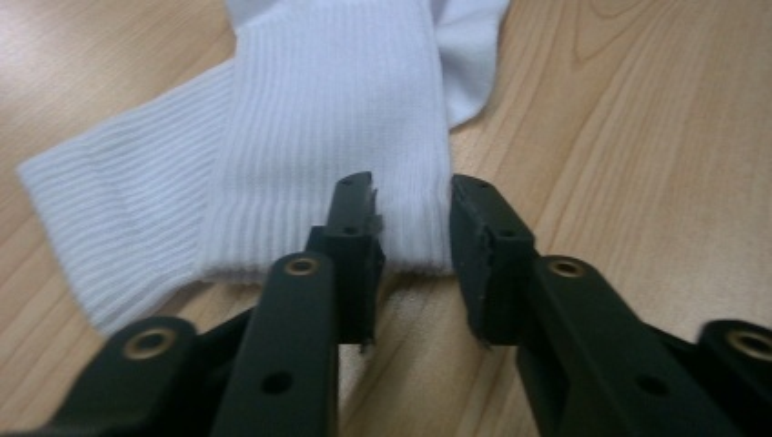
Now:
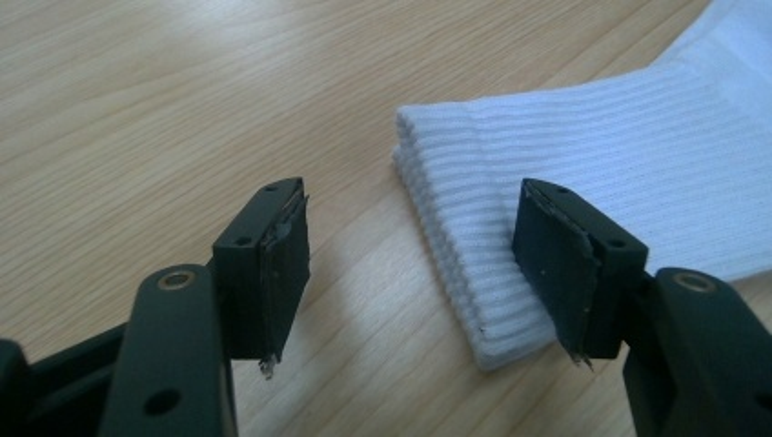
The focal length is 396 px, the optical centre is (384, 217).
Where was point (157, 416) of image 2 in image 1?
on the gripper
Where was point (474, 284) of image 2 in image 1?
moved
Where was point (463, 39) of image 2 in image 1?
[119, 46]
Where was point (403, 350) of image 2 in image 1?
[59, 339]
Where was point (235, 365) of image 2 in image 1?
on the gripper
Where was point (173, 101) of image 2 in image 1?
out of view
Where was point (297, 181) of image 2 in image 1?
on the gripper
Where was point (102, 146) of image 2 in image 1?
out of view
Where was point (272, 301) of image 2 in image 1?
on the gripper
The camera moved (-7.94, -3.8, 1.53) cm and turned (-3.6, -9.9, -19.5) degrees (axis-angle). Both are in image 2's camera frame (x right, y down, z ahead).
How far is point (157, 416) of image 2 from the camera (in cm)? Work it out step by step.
Same point in image 1: it moves with the camera, so can't triangulate
Estimated depth ≈ 4.6 cm
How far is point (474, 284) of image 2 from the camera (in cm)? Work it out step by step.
Same point in image 1: it moved, so can't triangulate
Estimated depth ≈ 9.8 cm
